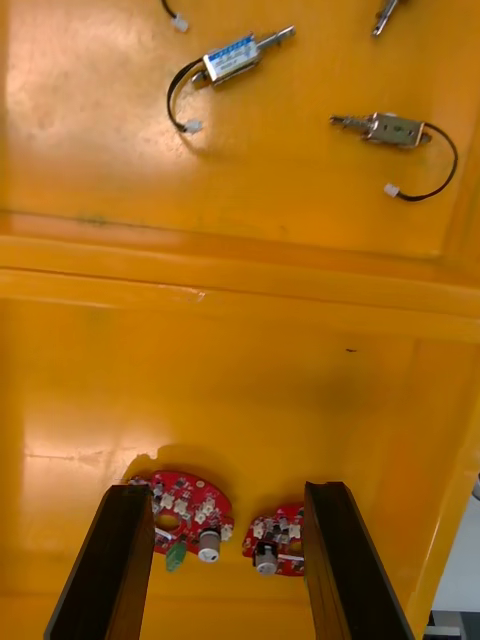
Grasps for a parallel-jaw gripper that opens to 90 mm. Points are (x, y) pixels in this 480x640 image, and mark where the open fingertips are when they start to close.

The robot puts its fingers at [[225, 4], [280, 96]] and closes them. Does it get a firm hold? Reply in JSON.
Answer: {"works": true}

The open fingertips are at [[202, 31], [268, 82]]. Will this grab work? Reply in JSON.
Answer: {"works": true}

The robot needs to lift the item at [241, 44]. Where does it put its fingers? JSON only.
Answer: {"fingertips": [[237, 22], [262, 87]]}

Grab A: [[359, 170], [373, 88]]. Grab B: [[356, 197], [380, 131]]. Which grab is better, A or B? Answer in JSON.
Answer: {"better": "A", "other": "finger_hits_object"}

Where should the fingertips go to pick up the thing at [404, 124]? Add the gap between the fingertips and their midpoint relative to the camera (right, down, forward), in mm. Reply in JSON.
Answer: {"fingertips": [[363, 162], [377, 96]], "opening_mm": 37, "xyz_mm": [83, -107, 232]}

